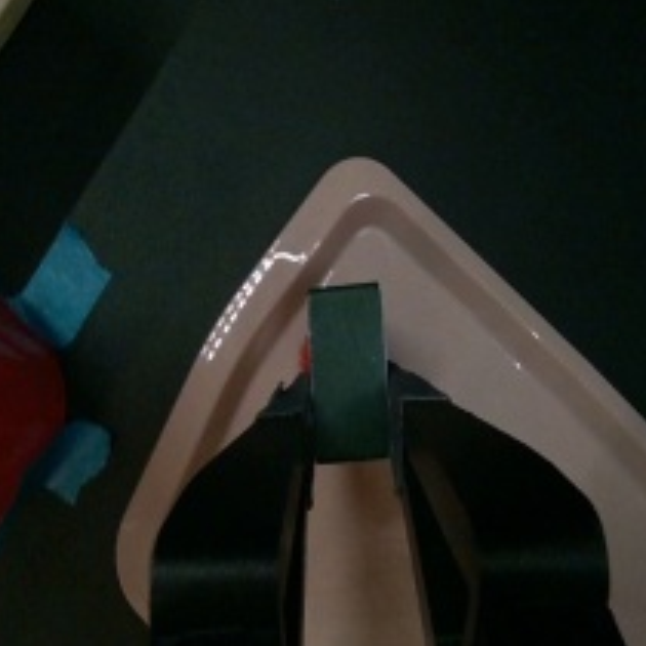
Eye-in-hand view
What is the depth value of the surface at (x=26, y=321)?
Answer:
Approximately 0.179 meters
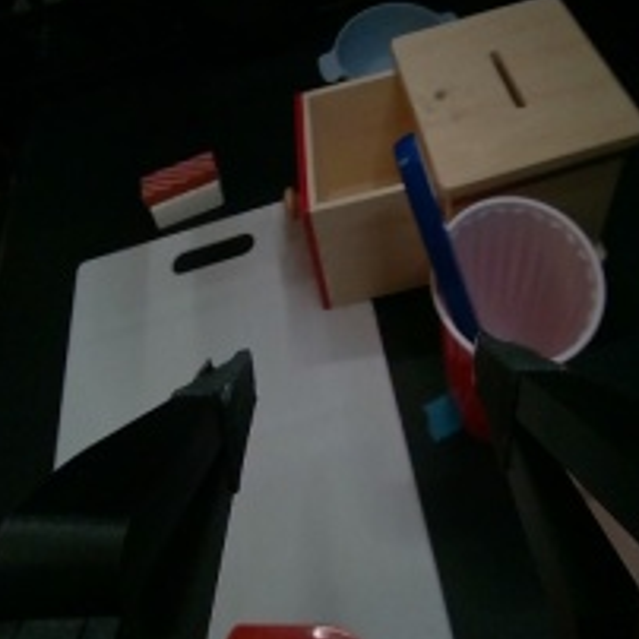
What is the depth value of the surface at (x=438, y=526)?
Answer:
Approximately 0.343 meters
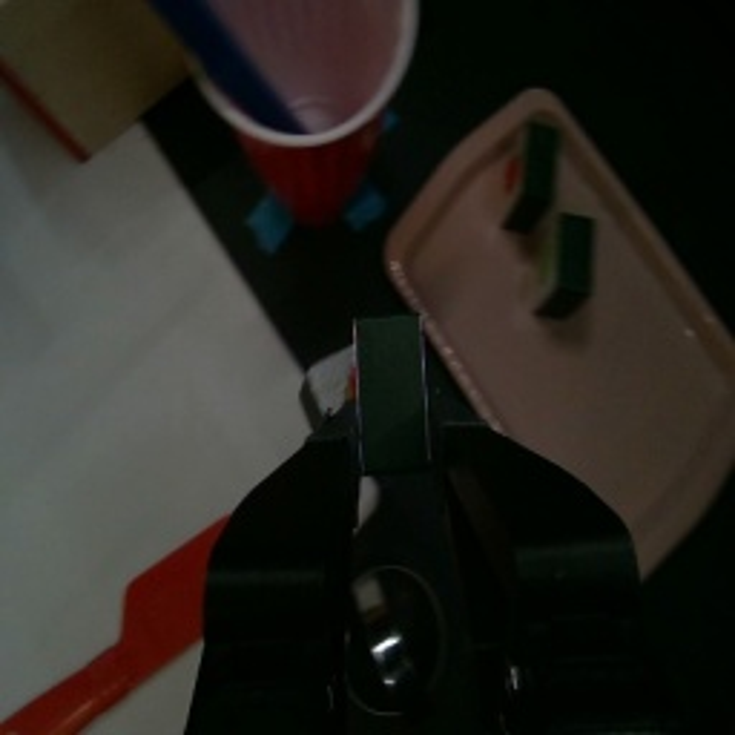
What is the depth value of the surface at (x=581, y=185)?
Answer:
Approximately 0.326 meters
